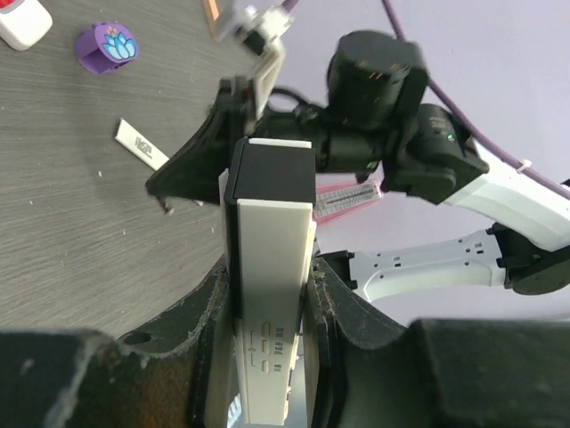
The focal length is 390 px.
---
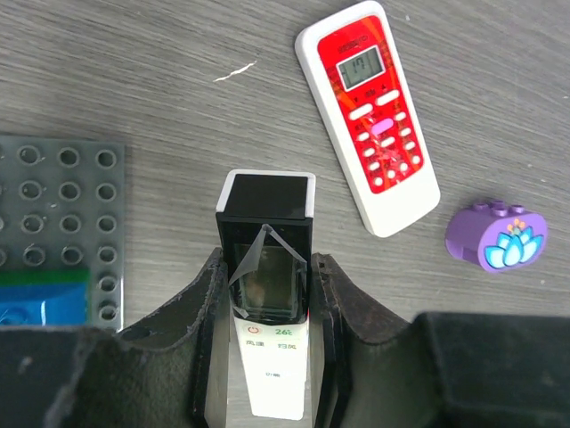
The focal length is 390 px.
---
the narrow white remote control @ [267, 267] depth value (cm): 12.9
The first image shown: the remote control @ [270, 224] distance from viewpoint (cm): 10.0
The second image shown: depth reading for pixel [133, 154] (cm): 20.0
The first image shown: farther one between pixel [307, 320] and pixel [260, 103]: pixel [260, 103]
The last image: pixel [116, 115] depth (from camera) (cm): 19.3
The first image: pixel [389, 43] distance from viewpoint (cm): 28.0
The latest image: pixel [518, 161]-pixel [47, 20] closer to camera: pixel [47, 20]
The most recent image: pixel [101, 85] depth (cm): 18.8
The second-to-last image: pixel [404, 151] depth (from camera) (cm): 32.2
